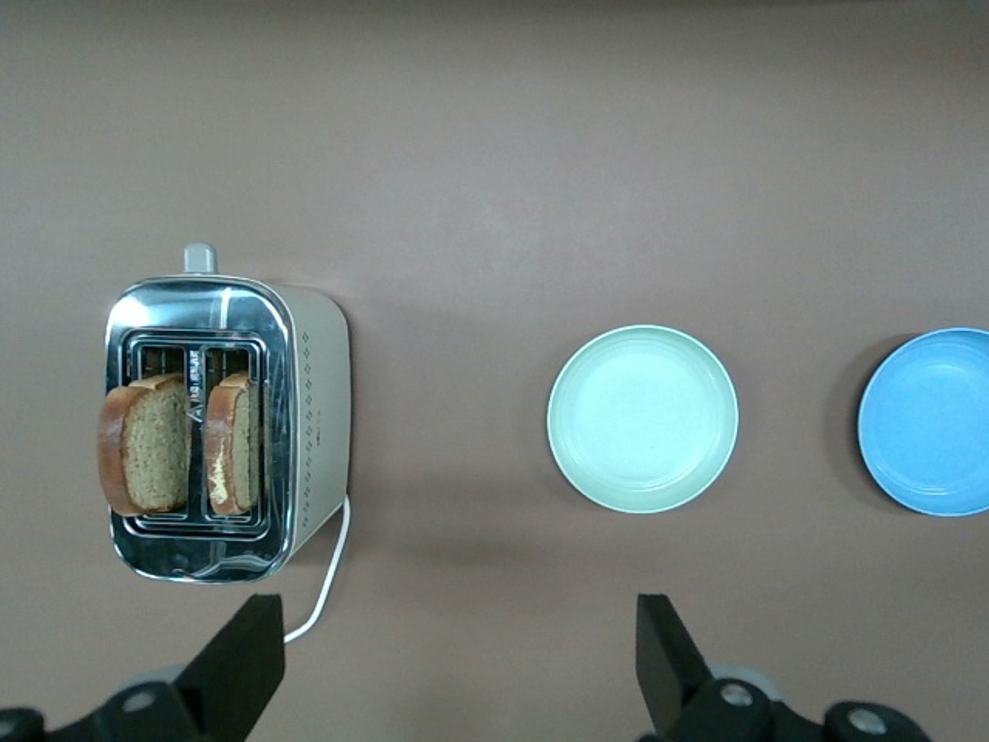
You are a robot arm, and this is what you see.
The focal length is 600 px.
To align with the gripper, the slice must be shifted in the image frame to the right.
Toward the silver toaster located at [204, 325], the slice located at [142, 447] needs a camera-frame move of 40 mm right, 93 mm up and 15 mm forward.
